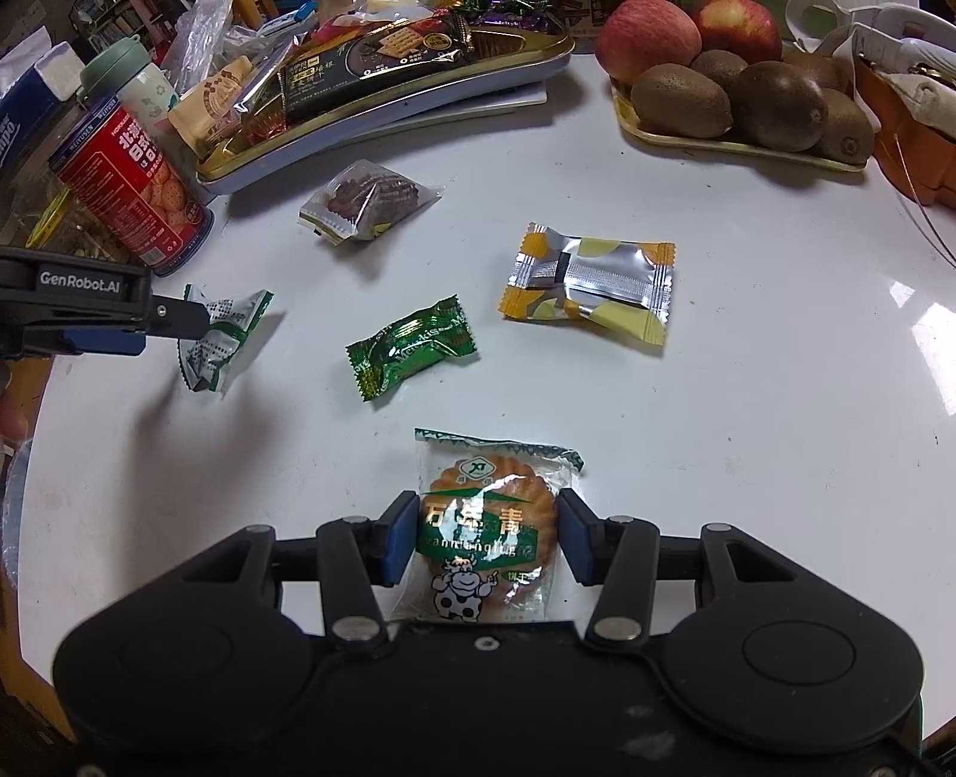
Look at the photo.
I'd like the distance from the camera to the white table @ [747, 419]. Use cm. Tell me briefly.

The estimated depth of the white table @ [747, 419] from the camera is 16.9 cm.

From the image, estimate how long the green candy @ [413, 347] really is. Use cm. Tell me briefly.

The estimated length of the green candy @ [413, 347] is 5.9 cm.

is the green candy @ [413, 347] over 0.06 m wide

no

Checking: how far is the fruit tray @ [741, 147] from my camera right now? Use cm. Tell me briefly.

From the lens, the fruit tray @ [741, 147] is about 21.7 cm away.

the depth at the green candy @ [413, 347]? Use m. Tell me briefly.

The distance from the camera to the green candy @ [413, 347] is 0.196 m.

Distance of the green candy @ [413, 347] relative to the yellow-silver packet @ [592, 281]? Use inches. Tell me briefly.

Between the yellow-silver packet @ [592, 281] and the green candy @ [413, 347], the distance is 3.3 in.

